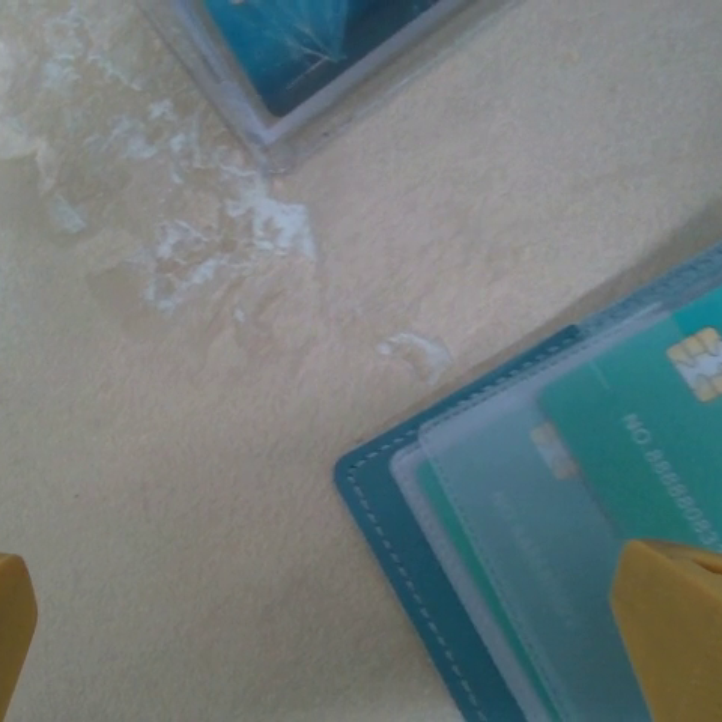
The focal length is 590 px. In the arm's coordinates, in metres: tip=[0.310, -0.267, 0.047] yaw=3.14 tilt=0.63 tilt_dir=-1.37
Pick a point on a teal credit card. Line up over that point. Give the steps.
Teal credit card: pixel (676, 421)
Where the gripper would land: (337, 543)
Error right in the picture ≈ 0.063 m
Error up in the picture ≈ 0.024 m
Picture right, in the arm's axes = (cos(yaw), sin(yaw)) = (cos(3.14), sin(3.14)) = (-1.000, 0.002)
Picture up, in the arm's axes = (-sin(yaw), cos(yaw)) = (-0.002, -1.000)
Move = error right * picture right + error up * picture up = 0.063 * (-1.000, 0.002) + 0.024 * (-0.002, -1.000) = (-0.063, -0.024) m
Goal = tip + move = (0.310, -0.267) + (-0.063, -0.024) = (0.247, -0.291) m
Distance to move = sqrt((-0.063)^2 + (-0.024)^2) = 0.067 m
Already lined up (within 0.02 m)? 0.067 >= 0.02, so no
